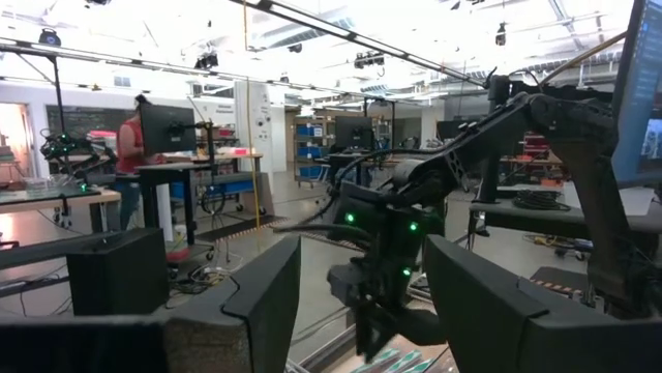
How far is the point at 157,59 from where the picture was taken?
4.88 m

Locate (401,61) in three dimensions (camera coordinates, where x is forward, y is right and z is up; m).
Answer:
(5.356, 1.087, 2.047)

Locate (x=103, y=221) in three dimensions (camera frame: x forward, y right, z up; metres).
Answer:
(2.534, -1.756, -0.241)

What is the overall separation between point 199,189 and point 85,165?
123.7 centimetres

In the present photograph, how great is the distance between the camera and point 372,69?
17.982ft

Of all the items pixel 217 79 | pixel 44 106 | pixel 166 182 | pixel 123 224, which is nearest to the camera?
pixel 123 224

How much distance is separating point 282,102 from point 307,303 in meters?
3.93

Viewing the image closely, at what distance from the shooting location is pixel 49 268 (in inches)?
100.61

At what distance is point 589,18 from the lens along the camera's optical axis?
430.4cm

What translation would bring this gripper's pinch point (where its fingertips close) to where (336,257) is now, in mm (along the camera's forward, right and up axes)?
(3365, 17, -683)

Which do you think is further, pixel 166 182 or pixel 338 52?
pixel 338 52

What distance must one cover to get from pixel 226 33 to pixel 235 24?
0.27 m

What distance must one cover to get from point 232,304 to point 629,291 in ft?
2.10

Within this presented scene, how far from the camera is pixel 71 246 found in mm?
2099

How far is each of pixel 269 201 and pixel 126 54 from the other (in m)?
2.84

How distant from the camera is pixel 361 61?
5452mm

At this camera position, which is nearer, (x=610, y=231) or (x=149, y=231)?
(x=610, y=231)

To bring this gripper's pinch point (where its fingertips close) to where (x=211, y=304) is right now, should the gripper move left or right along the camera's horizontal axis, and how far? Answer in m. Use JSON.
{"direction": "left", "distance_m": 0.033}

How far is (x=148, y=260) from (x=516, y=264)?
3.04 m

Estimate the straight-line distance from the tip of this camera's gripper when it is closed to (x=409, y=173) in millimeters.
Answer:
330

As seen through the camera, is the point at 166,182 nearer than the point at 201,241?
Yes

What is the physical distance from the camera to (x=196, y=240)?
370.1 centimetres

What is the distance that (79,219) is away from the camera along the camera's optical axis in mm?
2773

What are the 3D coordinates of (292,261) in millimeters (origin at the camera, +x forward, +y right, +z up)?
(87, -11, -19)

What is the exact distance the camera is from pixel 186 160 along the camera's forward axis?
3.41m

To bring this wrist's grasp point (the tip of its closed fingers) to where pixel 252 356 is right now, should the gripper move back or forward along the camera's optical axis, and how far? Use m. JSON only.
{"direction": "back", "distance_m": 0.050}

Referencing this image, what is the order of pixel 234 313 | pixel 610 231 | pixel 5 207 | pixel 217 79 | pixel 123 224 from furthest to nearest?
pixel 217 79 → pixel 123 224 → pixel 5 207 → pixel 610 231 → pixel 234 313
